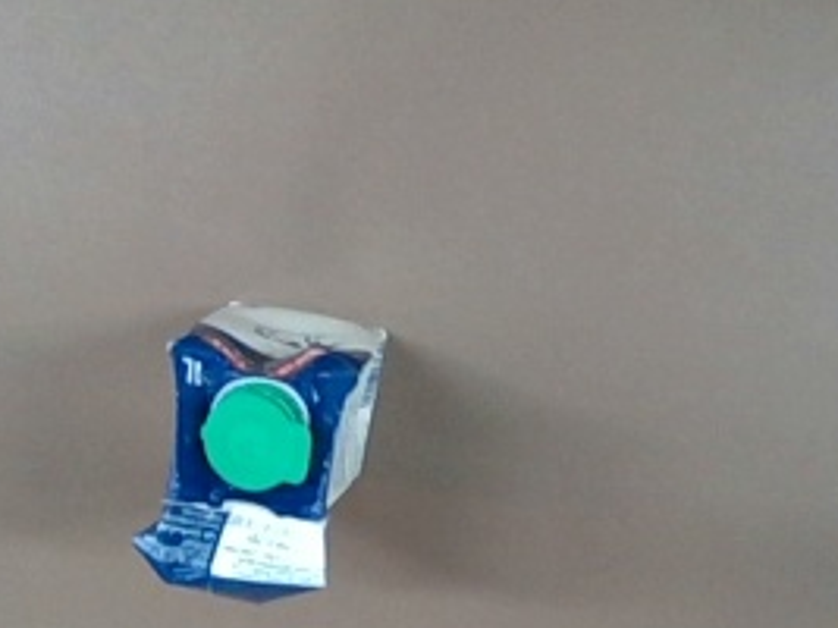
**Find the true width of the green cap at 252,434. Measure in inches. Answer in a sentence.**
The green cap at 252,434 is roughly 1.3 in across.

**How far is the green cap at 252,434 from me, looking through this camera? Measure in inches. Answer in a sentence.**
The green cap at 252,434 appears at a camera distance of 14.4 in.

